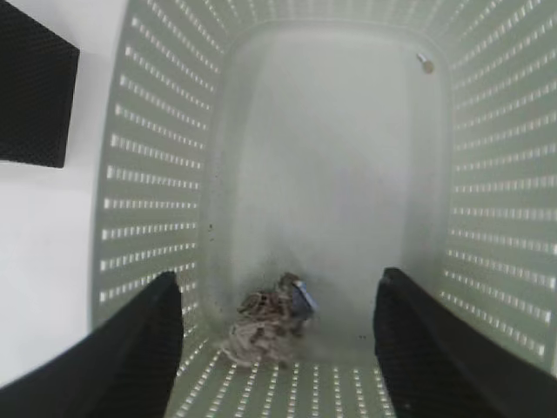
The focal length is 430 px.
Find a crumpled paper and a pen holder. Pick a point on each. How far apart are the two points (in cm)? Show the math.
Crumpled paper: pixel (267, 327), depth ≈ 22.1 cm
Pen holder: pixel (30, 96), depth ≈ 21.3 cm
Difference in the image plane ≈ 16.6 cm
Depth difference = 22.1 - 21.3 = 0.8 cm
Distance = √(difference in the image plane² + depth difference²) = √(16.6² + 0.8²) = 16.6 cm
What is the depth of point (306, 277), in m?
0.230
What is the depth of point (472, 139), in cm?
20.6
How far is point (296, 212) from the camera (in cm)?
23.2
